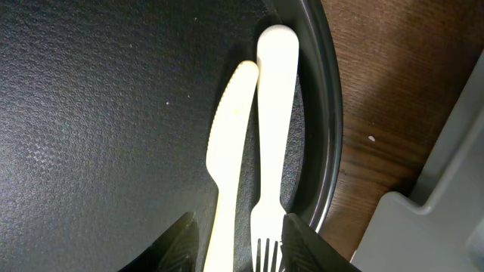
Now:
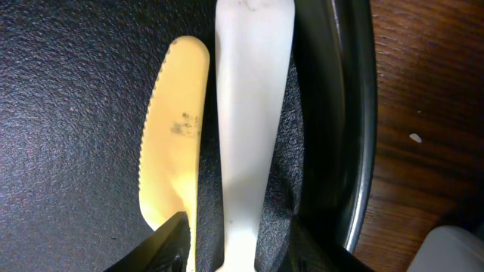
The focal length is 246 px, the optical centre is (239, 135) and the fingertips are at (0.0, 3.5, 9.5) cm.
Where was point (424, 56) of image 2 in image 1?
[375, 93]
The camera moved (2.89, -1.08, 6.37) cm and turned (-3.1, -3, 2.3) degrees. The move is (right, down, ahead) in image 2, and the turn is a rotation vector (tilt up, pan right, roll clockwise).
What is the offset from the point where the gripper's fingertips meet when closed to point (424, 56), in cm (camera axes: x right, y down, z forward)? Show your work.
Match in image 1: (375, 93)
Lens distortion: small
Corrected for the turn = (375, 93) rotated by (3.1, 3, -2.3) degrees = (392, 72)
Disparity in x = 392 - 424 = -32 px
Pixels from centre = 392 - 239 = 153 px
Depth = (focal length · move right - pixels from centre · move ahead) / disparity = (246 · 2.89 - 153 · 6.37) / (-32) = (710.94 - 974.61) / (-32) = -263.67 / (-32) = 8.2 cm
Right of the camera = (x - centre x) · depth / focal length = (424 - 239) · 8.2 / 246 = 6.2 cm
Down from the camera = (y - centre y) · depth / focal length = (56 - 135) · 8.2 / 246 = -2.6 cm
Offset = (right, down, depth) - fingertips = (6.2, -2.6, 8.2) - (0.0, 3.5, 9.5) = (6.2, -6.1, -1.3) cm
Between the fingers? no
